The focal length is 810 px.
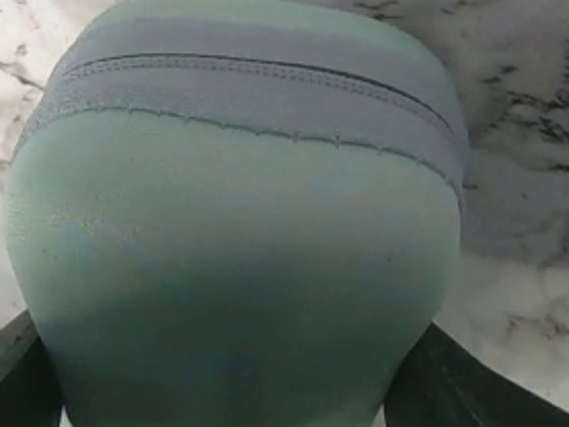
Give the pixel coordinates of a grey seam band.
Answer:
(247,95)

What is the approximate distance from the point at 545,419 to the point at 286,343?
3.5cm

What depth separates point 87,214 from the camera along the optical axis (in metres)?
0.099

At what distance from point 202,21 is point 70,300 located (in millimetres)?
41

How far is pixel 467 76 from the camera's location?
0.441ft

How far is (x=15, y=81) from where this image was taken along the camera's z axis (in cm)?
20.4

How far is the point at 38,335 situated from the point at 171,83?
0.157ft

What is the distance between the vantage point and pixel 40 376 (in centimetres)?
11.7

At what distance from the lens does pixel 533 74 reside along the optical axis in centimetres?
12.8

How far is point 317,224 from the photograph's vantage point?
0.098 m

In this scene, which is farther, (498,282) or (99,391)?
(498,282)

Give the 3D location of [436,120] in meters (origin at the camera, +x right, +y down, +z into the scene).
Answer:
(0.020, -0.012, 0.108)

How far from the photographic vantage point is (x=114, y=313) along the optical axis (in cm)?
10.8

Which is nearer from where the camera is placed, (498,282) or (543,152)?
(543,152)

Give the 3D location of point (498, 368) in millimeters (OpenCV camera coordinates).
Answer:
(46, 34, 177)

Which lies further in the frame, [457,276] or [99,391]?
[457,276]

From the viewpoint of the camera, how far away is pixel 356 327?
10.9 centimetres

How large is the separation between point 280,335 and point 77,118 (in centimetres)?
3.9
